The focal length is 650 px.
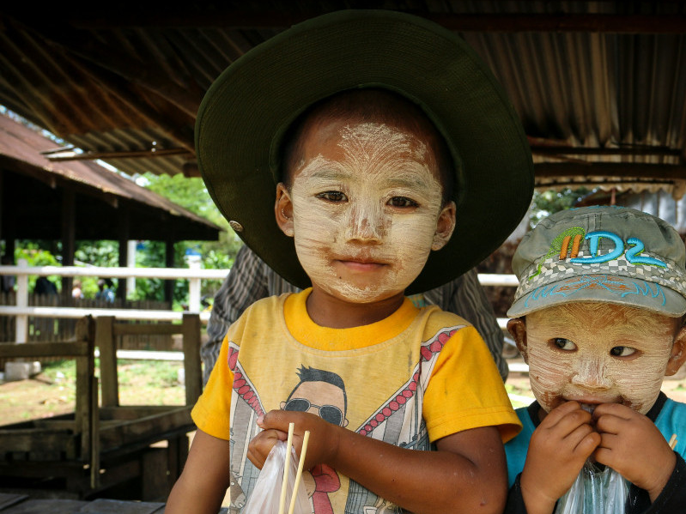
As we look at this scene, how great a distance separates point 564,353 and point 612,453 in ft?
0.68

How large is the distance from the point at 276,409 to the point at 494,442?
1.44 ft

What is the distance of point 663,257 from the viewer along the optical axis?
1.28 meters

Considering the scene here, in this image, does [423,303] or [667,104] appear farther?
[667,104]

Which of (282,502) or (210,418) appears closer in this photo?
(282,502)

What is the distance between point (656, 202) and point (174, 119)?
13875 mm

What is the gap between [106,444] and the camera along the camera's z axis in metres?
3.81

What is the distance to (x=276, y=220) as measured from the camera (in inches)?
63.3

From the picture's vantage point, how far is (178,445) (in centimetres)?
456

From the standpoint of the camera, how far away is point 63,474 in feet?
12.3

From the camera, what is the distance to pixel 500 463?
4.19 feet

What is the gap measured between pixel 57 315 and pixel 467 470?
30.7ft

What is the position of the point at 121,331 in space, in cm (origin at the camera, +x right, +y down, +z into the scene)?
(-146, 49, 444)

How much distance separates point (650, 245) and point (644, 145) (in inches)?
138

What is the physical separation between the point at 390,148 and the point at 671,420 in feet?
2.64

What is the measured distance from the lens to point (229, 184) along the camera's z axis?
1.64 m

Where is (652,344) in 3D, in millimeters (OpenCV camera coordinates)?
(601, 170, 1225)

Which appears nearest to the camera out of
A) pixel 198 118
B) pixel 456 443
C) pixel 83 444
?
pixel 456 443

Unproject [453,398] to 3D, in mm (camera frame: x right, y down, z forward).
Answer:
(226, 289, 1316)

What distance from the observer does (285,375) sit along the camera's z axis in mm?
1413

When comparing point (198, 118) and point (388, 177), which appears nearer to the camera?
point (388, 177)

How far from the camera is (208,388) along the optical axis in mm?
1533

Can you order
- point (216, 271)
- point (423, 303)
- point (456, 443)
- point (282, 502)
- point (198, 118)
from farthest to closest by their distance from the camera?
point (216, 271) → point (423, 303) → point (198, 118) → point (456, 443) → point (282, 502)
